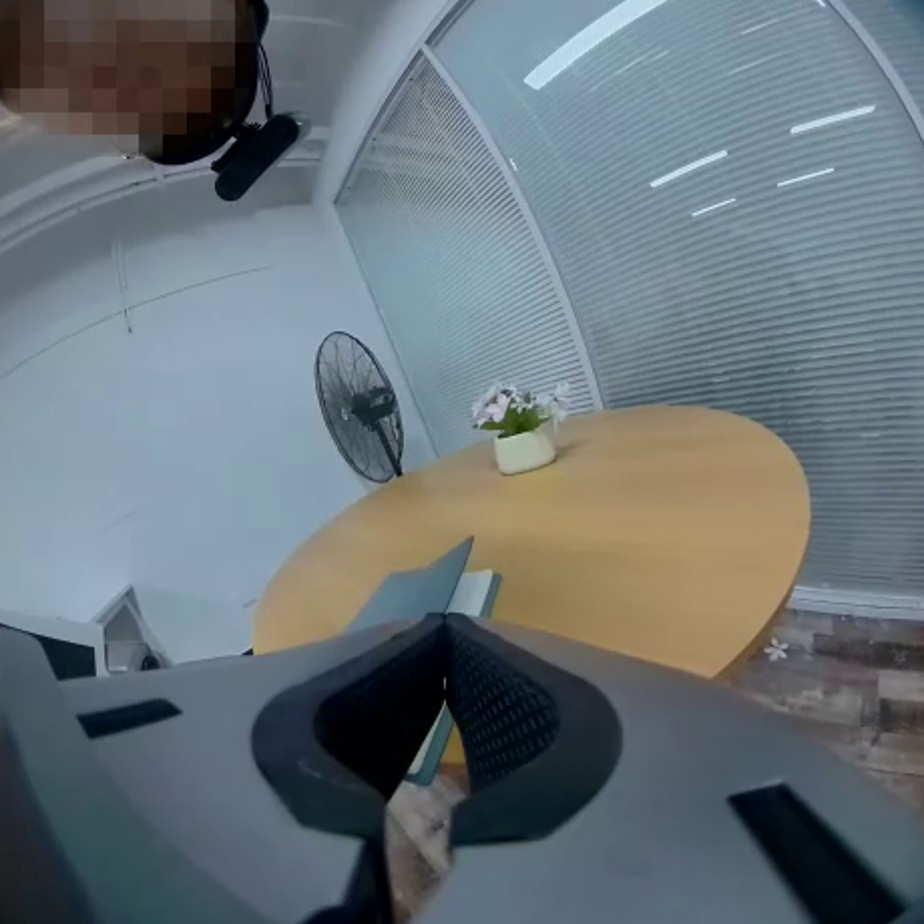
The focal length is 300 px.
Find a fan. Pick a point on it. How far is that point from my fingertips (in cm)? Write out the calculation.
Where the fingertips would meet: pixel (428, 605), depth ≈ 10.7 cm
Fan: pixel (356, 398), depth ≈ 144.5 cm
Ahead = object depth - fingertip depth = 144.5 - 10.7 = 133.8 cm
Right of the fingertips ≈ -44.1 cm
Down from the fingertips ≈ -36.9 cm
Distance = √(ahead² + right² + down²) = √(133.8² + (-44.1)² + (-36.9)²) = 145.6 cm
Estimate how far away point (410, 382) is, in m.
1.73
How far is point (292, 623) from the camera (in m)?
0.36
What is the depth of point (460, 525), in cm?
47.9
